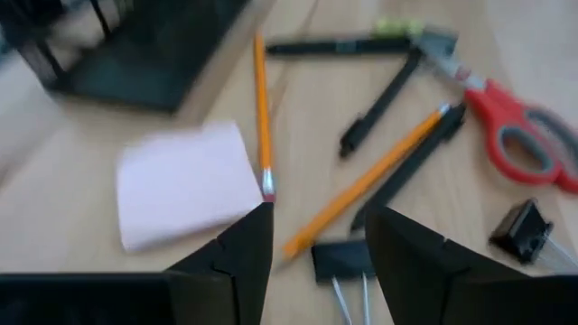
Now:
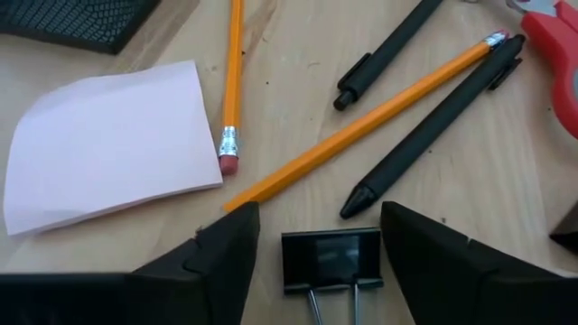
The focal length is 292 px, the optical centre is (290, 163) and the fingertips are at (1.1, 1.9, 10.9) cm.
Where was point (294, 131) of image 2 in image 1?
[312, 172]
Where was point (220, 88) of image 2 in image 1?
[256, 139]
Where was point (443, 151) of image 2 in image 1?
[416, 187]
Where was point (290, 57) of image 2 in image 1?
[303, 118]
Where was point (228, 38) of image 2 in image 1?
[257, 103]
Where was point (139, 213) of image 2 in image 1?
[212, 233]
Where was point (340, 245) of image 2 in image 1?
[351, 250]
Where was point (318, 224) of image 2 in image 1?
[336, 237]
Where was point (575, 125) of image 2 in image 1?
[501, 165]
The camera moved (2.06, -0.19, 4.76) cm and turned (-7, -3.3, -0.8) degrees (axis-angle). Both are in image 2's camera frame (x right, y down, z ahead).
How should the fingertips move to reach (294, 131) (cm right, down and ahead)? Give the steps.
In image 1: (312, 172)
Lens distortion: small
Without the rotation = (312, 172) rotated by (7, 3.3, 0.8) degrees = (329, 137)
Parallax in x = 329 - 294 = 35 px
Pixels from centre = 329 - 290 = 39 px
Depth = (focal length * move right - pixels from centre * move ahead) / parallax = (292 * 2.06 - 39 * 4.76) / 35 = (601.52 - 185.64) / 35 = 415.88 / 35 = 11.9 cm
Right of the camera = (x - centre x) * depth / focal length = (294 - 290) * 11.9 / 292 = 0.2 cm
Down from the camera = (y - centre y) * depth / focal length = (131 - 163) * 11.9 / 292 = -1.3 cm
Offset = (right, down, depth) - fingertips = (0.2, -1.3, 11.9) - (1.1, 1.9, 10.9) = (-0.9, -3.2, 1.0) cm
Between the fingers? no
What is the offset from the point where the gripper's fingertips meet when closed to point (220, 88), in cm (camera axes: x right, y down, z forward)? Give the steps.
In image 1: (256, 139)
Lens distortion: small
Without the rotation = (256, 139) rotated by (7, 3.3, 0.8) degrees = (273, 102)
Parallax in x = 273 - 220 = 53 px
Pixels from centre = 273 - 290 = -17 px
Depth = (focal length * move right - pixels from centre * move ahead) / parallax = (292 * 2.06 - (-17) * 4.76) / 53 = (601.52 - (-80.92)) / 53 = 682.44 / 53 = 12.9 cm
Right of the camera = (x - centre x) * depth / focal length = (220 - 290) * 12.9 / 292 = -3.1 cm
Down from the camera = (y - centre y) * depth / focal length = (88 - 163) * 12.9 / 292 = -3.3 cm
Offset = (right, down, depth) - fingertips = (-3.1, -3.3, 12.9) - (1.1, 1.9, 10.9) = (-4.2, -5.2, 2.0) cm
Between the fingers? no
